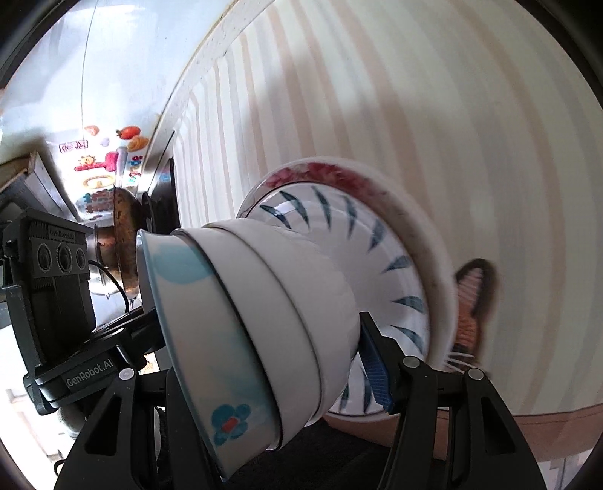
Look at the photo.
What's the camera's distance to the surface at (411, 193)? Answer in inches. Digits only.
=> 4.8
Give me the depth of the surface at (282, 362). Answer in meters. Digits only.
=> 0.067
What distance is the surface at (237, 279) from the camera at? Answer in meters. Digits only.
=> 0.071
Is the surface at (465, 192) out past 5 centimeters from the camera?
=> Yes.
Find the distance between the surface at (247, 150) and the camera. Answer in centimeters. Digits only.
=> 22.7
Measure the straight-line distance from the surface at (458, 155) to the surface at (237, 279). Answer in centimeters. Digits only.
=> 12.4
